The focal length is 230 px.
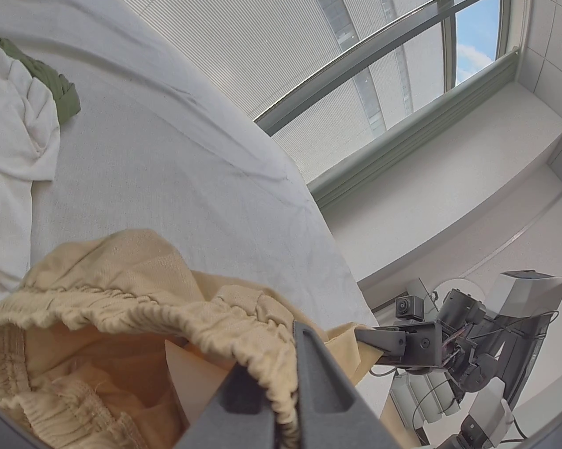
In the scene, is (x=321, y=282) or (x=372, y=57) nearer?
(x=321, y=282)

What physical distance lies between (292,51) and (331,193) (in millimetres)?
1203

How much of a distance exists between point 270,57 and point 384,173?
4.693 feet

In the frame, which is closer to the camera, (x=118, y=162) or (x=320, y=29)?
(x=118, y=162)

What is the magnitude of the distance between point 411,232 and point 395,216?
0.651 feet

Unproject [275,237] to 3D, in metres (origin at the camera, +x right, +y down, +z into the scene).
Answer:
(-0.014, 0.033, 0.592)

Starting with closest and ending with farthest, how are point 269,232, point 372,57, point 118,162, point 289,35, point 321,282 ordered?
point 118,162, point 269,232, point 321,282, point 289,35, point 372,57

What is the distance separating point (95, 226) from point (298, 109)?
1.351m

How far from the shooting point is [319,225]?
1162mm

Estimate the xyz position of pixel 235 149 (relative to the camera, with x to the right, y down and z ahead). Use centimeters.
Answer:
(-14.3, -23.4, 68.5)

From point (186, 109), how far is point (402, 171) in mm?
1941

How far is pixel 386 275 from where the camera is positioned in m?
2.176

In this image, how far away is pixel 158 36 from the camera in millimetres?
630

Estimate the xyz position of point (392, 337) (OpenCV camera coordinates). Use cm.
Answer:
(12.2, 12.6, 22.5)

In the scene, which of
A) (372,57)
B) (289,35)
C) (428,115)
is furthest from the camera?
(428,115)

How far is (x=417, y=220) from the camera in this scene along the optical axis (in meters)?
1.796

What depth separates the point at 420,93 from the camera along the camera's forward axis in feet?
5.038

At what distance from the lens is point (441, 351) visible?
20.0 cm

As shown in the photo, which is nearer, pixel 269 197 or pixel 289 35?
pixel 269 197

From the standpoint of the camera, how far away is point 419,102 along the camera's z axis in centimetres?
160.8

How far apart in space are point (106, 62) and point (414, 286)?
251.8 centimetres

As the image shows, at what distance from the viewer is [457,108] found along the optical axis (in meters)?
1.561

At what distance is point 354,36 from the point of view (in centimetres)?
109.4
